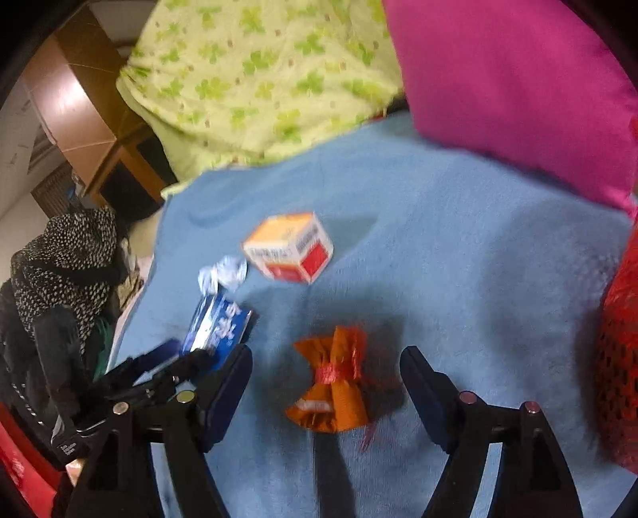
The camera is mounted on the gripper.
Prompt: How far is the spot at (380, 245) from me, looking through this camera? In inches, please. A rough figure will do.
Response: 9 inches

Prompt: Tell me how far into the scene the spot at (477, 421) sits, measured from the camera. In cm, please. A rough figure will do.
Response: 6 centimeters

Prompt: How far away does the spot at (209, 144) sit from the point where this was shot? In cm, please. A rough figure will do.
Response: 78 centimeters

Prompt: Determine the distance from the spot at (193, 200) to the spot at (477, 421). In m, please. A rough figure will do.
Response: 0.67 meters

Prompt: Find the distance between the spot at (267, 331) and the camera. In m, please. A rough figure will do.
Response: 0.23 meters

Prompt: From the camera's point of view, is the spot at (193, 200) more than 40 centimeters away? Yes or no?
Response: yes

